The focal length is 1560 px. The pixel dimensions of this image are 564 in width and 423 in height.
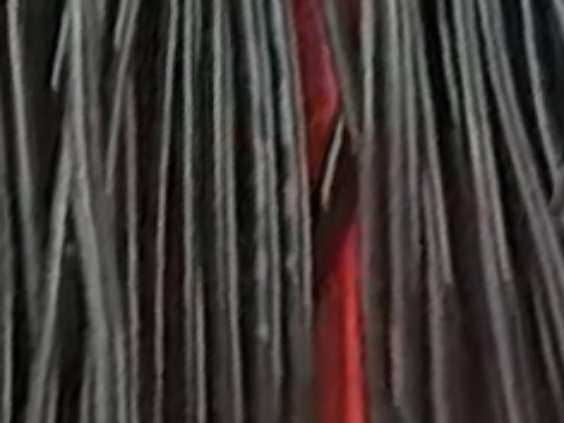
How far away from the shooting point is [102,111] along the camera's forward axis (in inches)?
18.70

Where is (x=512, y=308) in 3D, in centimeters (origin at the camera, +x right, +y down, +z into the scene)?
(6.8, 2.9, 47.8)

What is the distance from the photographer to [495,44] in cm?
53.5

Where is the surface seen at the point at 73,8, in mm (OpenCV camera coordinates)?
(-66, -65, 490)

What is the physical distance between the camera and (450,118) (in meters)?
0.511

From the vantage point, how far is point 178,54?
513mm

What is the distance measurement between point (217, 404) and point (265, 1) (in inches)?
5.86

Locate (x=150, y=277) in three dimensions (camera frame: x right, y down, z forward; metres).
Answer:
(-0.040, 0.020, 0.471)

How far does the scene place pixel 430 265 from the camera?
0.478 meters

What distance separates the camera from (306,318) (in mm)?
475

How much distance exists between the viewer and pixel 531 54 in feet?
1.762

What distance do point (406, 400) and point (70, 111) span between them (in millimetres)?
131

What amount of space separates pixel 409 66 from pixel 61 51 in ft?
0.377

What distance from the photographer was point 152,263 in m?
0.473

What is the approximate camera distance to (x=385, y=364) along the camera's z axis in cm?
46.8
